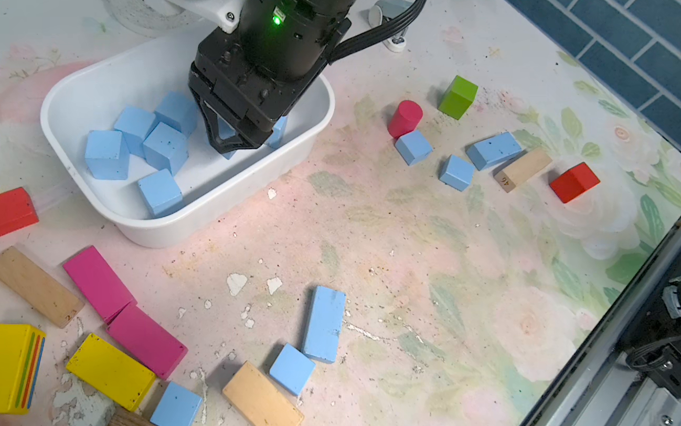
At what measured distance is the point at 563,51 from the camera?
0.664 metres

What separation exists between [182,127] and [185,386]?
0.737 ft

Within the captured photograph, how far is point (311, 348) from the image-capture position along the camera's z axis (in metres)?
0.288

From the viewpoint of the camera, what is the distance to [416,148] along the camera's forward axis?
0.431 m

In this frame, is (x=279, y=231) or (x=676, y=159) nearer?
(x=279, y=231)

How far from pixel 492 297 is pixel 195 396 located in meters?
0.303

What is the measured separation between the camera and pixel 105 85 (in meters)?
0.295

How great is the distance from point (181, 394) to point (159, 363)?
0.028 metres

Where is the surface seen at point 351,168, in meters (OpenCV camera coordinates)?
(0.009, -0.043, 0.408)

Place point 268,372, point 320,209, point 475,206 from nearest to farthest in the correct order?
point 268,372 → point 320,209 → point 475,206

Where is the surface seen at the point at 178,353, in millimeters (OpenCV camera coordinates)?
(-128, 104, 252)

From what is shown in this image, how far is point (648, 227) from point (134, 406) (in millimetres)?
612

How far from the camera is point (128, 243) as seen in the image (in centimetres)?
29.1

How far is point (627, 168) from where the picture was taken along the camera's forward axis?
56.0 centimetres

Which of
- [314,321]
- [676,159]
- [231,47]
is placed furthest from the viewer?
[676,159]

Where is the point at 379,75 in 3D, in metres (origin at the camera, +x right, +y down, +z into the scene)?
(0.045, -0.164, 0.496)

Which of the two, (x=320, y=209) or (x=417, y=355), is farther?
(x=320, y=209)

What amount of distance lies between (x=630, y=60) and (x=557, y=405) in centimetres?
54.9

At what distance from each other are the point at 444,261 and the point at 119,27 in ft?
1.485

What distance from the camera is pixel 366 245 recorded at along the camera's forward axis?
0.367 metres

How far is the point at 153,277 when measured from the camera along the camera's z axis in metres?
0.285

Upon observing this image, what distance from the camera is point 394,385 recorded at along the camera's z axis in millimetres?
309

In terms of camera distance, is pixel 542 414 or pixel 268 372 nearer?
pixel 268 372
